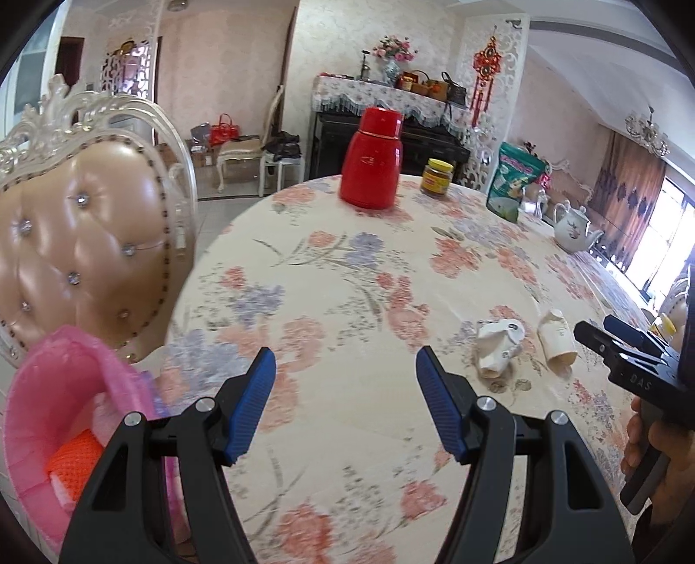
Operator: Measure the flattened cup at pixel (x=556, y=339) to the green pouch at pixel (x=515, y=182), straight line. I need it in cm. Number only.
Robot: 60.3
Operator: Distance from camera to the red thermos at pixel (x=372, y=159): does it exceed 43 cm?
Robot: yep
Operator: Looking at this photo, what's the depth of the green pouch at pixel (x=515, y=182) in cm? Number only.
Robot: 68.9
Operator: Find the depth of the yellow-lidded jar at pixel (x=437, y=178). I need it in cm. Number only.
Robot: 73.0
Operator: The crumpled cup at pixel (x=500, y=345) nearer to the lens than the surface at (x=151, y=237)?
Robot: yep
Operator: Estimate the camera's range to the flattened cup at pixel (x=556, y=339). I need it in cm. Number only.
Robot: 30.8
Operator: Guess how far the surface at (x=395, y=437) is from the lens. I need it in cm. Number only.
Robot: 21.8
